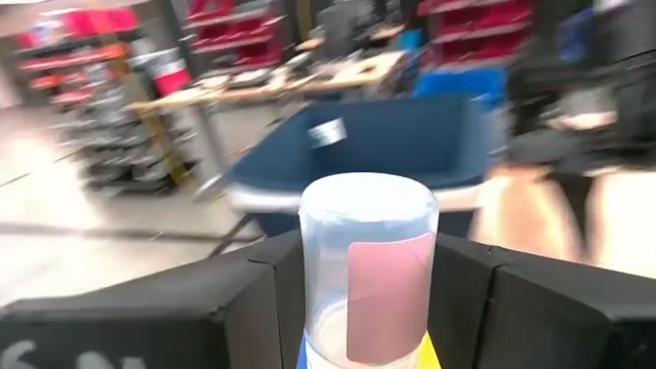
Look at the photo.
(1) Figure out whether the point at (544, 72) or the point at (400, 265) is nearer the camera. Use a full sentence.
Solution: When the point at (400, 265) and the point at (544, 72) are compared by distance to the camera, the closer is the point at (400, 265).
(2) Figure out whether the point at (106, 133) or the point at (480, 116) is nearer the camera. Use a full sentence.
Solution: When the point at (480, 116) and the point at (106, 133) are compared by distance to the camera, the closer is the point at (480, 116).
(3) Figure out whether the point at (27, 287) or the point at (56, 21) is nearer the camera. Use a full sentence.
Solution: When the point at (56, 21) and the point at (27, 287) are compared by distance to the camera, the closer is the point at (27, 287).
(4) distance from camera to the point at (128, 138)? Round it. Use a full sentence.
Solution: Seen from the camera, the point at (128, 138) lies at a depth of 2.5 m.
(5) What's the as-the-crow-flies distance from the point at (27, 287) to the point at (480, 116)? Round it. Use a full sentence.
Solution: distance from the point at (27, 287) to the point at (480, 116) is roughly 2.6 m
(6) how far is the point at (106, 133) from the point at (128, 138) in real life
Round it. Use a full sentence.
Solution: The segment joining the point at (128, 138) and the point at (106, 133) has a length of 0.2 m.
